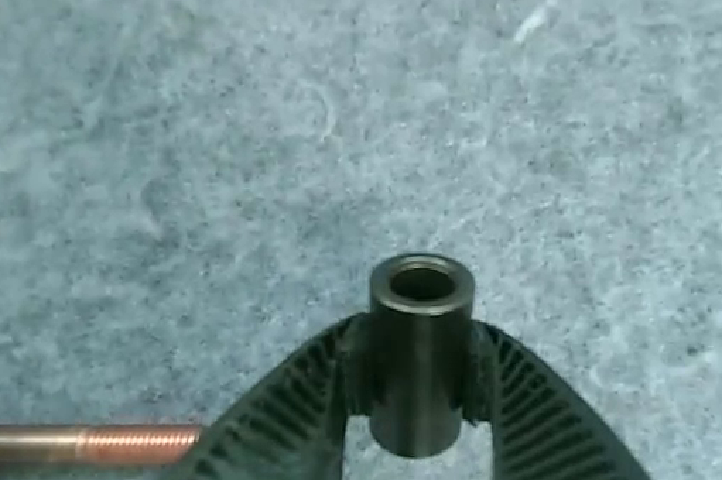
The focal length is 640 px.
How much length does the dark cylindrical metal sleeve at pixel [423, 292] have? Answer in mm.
39 millimeters

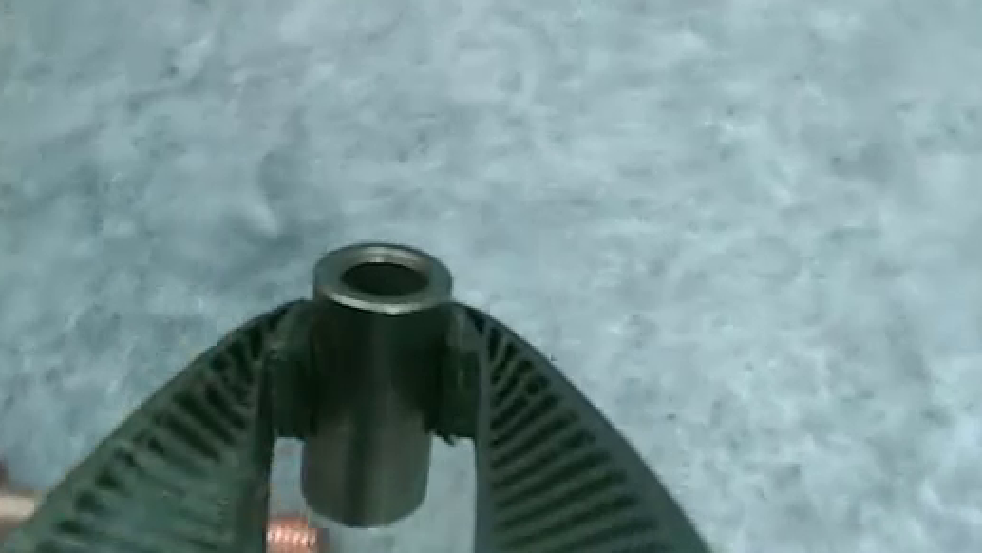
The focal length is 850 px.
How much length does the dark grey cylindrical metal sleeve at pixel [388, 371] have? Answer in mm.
39 millimeters

